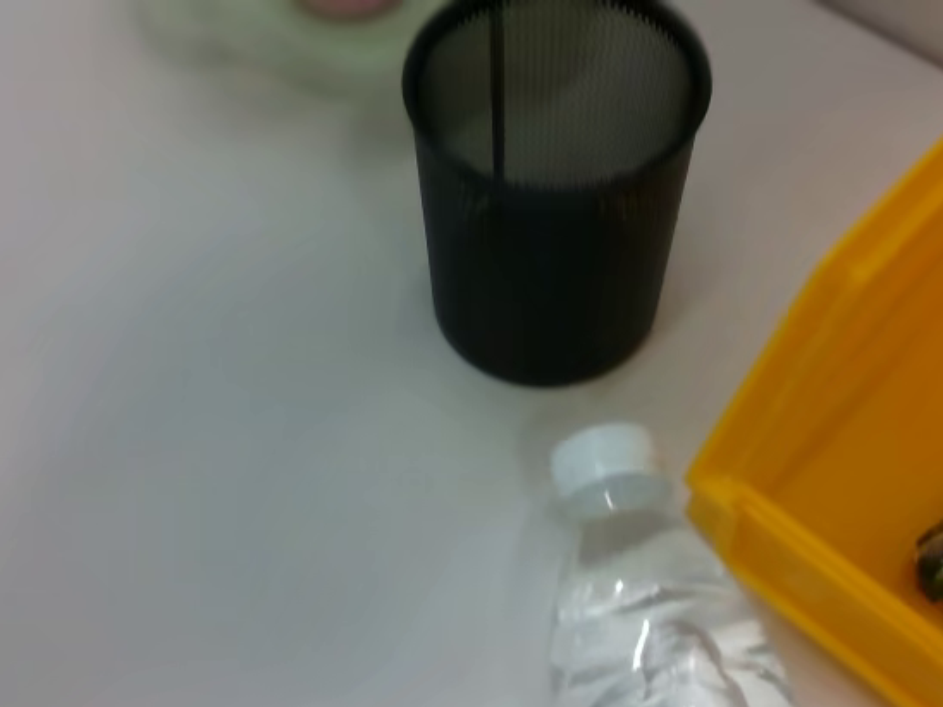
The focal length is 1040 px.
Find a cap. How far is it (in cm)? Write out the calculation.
Location: (608, 468)
Edge pixels: (554, 482), (658, 456)
Apparent span = sqrt((658 - 554)**2 + (482 - 456)**2) = 107 px
Actual span ~ 3.1 cm
Distance = focal length * actual span / apparent span = 1040 * 3.1 / 107 = 30.1 cm
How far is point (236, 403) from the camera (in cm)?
35.7
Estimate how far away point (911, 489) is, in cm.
33.5
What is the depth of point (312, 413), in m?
0.35
